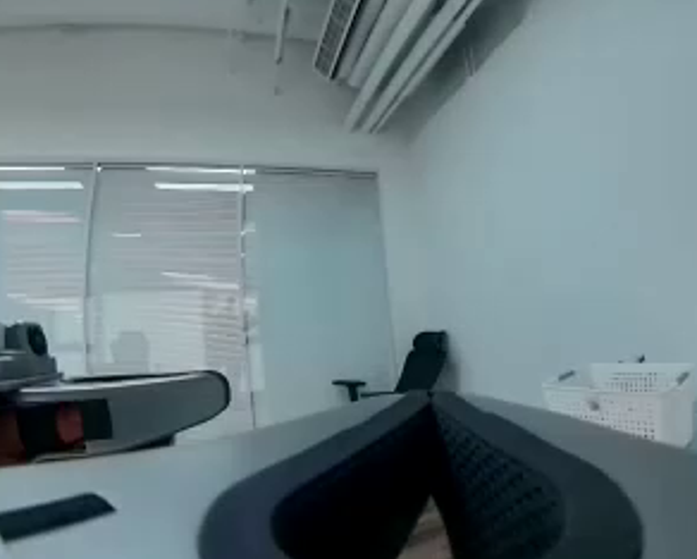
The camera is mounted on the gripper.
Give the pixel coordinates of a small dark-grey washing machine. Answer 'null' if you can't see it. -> null
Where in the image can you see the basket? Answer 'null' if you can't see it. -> (x=628, y=395)
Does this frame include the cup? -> No.
